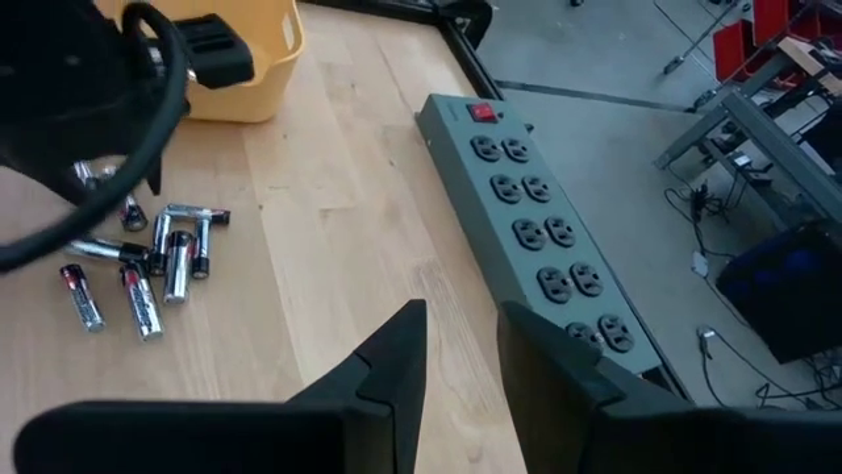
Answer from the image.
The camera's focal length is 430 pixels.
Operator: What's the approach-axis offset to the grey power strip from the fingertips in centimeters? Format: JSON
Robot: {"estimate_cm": 24.1}
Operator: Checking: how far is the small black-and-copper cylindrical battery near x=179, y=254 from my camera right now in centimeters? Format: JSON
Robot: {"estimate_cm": 27.3}
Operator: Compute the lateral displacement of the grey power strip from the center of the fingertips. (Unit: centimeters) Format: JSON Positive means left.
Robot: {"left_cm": -9.0}
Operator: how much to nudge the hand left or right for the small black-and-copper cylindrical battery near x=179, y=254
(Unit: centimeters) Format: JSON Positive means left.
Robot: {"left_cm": 16.8}
